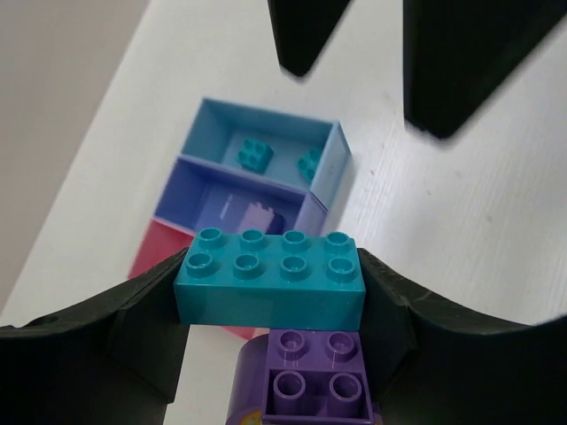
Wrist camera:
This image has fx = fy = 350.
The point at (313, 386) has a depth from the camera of 104 mm.
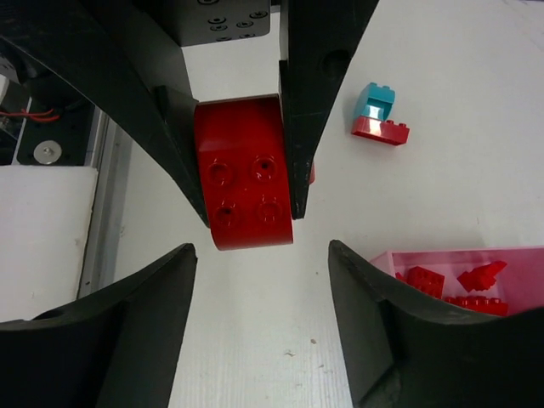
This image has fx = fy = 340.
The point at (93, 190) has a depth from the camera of 376 mm.
